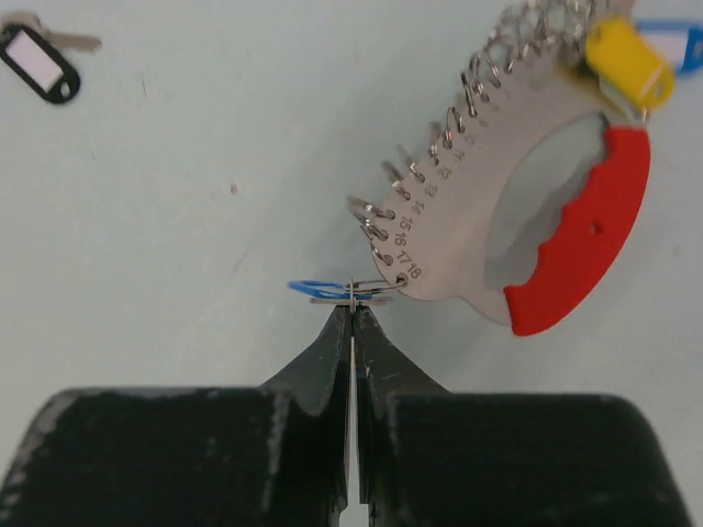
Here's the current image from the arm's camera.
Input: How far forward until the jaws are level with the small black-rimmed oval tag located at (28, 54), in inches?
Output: 5 in
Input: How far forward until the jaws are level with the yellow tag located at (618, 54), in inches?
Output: 4 in
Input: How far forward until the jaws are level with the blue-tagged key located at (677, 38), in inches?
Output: 5 in
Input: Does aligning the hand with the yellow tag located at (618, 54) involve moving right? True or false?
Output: true
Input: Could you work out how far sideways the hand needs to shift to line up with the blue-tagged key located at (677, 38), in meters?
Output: right 0.15 m
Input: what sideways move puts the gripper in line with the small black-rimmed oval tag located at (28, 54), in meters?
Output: left 0.16 m
